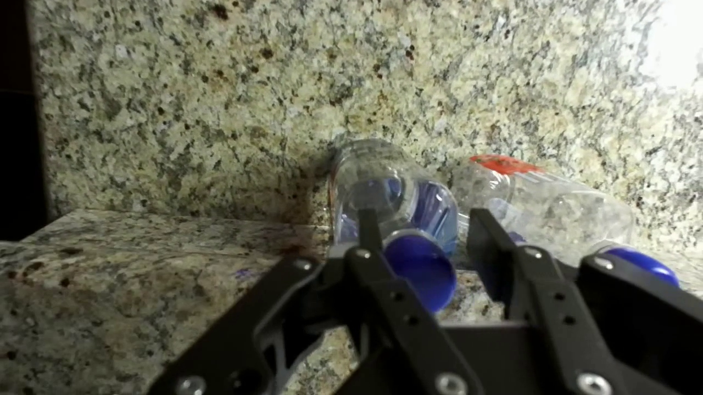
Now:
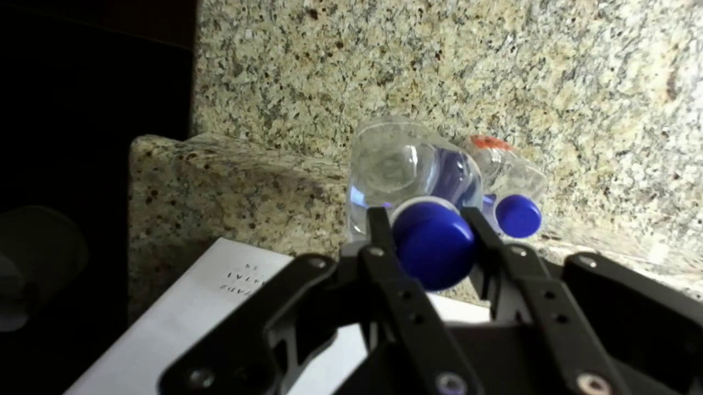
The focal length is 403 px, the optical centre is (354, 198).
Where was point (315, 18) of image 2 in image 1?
[224, 18]
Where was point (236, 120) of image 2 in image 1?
[123, 185]
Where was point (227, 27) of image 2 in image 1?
[84, 45]
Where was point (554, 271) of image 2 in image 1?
on the gripper
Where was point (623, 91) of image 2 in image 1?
[646, 74]
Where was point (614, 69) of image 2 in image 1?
[633, 46]
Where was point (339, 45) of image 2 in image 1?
[267, 53]
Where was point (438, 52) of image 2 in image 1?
[409, 49]
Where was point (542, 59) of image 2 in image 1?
[546, 43]
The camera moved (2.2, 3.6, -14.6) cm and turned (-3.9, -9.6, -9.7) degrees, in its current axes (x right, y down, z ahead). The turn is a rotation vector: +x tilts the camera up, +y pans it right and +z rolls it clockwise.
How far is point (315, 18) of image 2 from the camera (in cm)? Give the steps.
In image 1: (224, 18)
Lens distortion: small
Without the rotation = (224, 18) rotated by (3.9, 9.6, 9.7) degrees = (326, -23)
Disparity in y = -23 − 18 = -41 px
Pixels from centre = -23 − 198 = -221 px
Depth = (focal length × move down − pixels from centre × move ahead) ÷ disparity = (403 × 3.6 − (-221) × (-14.6)) ÷ (-41) = (1450.8 − 3226.6) ÷ (-41) = -1775.8 ÷ (-41) = 43.3 cm
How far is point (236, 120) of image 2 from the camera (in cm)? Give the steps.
In image 1: (123, 185)
Lens distortion: small
Without the rotation = (123, 185) rotated by (3.9, 9.6, 9.7) degrees = (211, 129)
Disparity in x = 211 − 236 = -25 px
Pixels from centre = 211 − 354 = -143 px
Depth = (focal length × move right − pixels from centre × move ahead) ÷ disparity = (403 × 2.2 − (-143) × (-14.6)) ÷ (-25) = (886.6 − 2087.8) ÷ (-25) = -1201.2 ÷ (-25) = 48.0 cm
